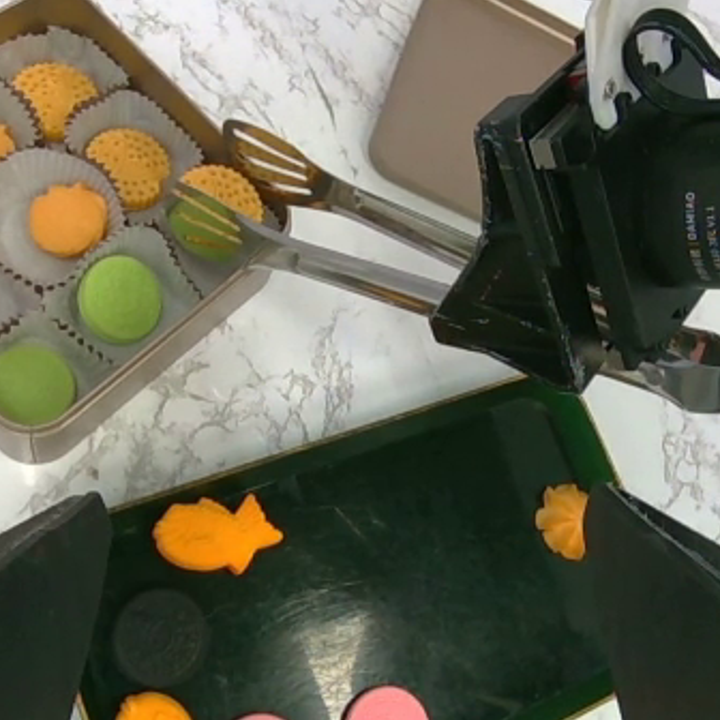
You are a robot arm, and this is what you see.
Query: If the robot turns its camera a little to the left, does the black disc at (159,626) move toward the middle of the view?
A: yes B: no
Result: A
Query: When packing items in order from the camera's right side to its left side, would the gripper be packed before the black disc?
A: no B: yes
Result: B
